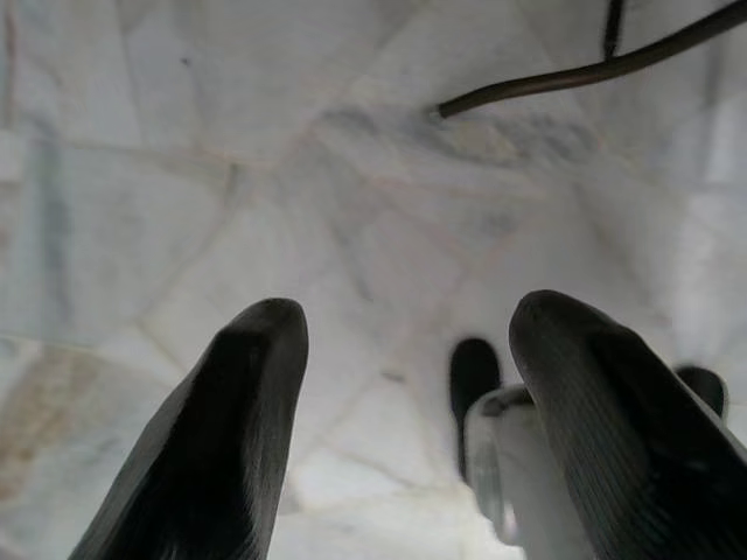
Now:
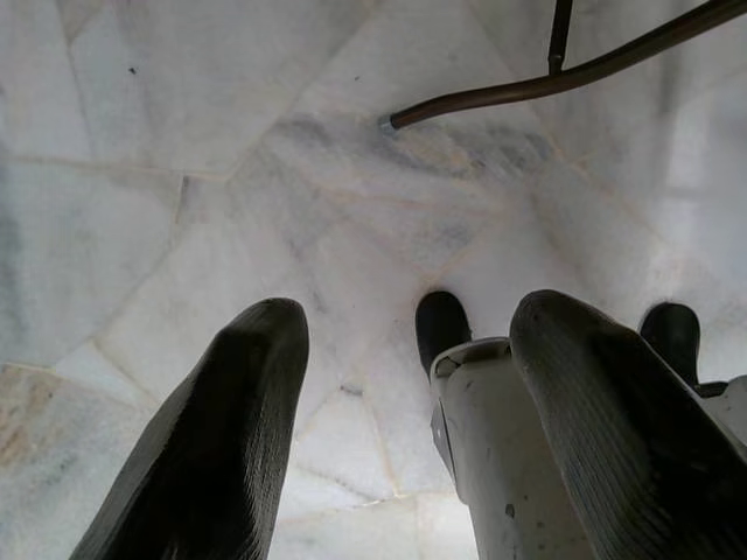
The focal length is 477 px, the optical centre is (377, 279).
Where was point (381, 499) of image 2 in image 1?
[421, 487]
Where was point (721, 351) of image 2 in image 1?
out of view
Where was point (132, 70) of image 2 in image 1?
[185, 61]
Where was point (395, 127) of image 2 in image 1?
[442, 116]
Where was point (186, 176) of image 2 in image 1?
[234, 164]
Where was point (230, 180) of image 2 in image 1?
[277, 167]
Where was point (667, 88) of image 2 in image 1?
[712, 81]
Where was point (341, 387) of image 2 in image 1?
[383, 374]
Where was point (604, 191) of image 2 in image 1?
[648, 183]
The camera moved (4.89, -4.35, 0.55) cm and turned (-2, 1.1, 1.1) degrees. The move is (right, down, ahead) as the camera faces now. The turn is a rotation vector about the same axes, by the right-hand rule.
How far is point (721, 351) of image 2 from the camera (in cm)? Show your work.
Same point in image 1: out of view, so can't triangulate
Depth ≈ 63.4 cm
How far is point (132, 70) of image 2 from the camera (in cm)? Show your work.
Same point in image 1: (185, 61)
Lens distortion: small
With the camera's turn undone = (185, 61) rotated by (2, -1.1, -1.1) degrees = (167, 43)
Disparity in x = 167 - 132 = 35 px
Pixels from centre = 167 - 377 = -210 px
Depth = (focal length × move right - pixels from centre × move ahead) / disparity = (477 × 4.89 - (-210) × 0.55) / 35 = (2332.53 - (-115.5)) / 35 = 2448.03 / 35 = 69.9 cm
